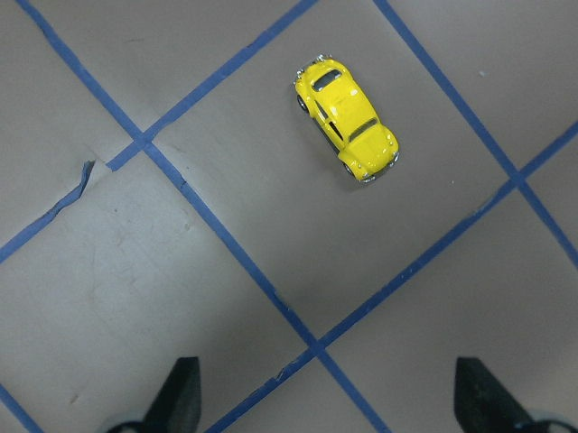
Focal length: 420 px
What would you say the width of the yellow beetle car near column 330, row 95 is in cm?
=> 4.5 centimeters
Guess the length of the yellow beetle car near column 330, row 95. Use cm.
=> 11.3 centimeters
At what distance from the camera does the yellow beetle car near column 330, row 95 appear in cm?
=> 34.4 centimeters
